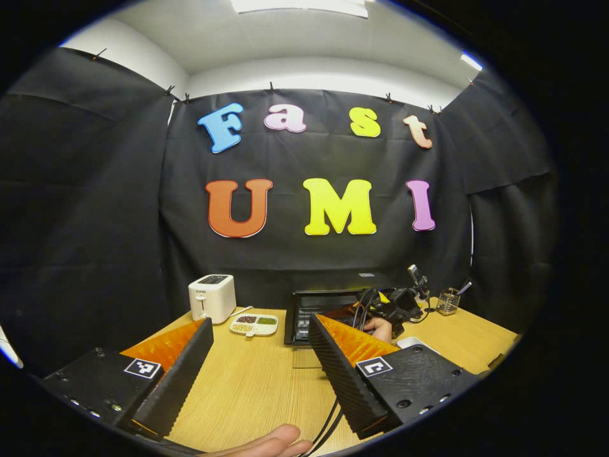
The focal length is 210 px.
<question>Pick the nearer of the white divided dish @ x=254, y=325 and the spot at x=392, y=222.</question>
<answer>the white divided dish @ x=254, y=325</answer>
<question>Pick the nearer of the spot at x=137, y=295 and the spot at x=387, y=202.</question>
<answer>the spot at x=137, y=295</answer>
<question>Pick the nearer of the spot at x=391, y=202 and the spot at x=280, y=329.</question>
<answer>the spot at x=280, y=329</answer>
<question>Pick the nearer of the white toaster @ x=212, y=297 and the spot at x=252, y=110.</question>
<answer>the white toaster @ x=212, y=297</answer>
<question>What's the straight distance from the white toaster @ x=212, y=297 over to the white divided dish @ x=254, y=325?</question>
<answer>6.4 in</answer>
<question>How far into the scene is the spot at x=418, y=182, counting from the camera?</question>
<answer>36.4 in</answer>
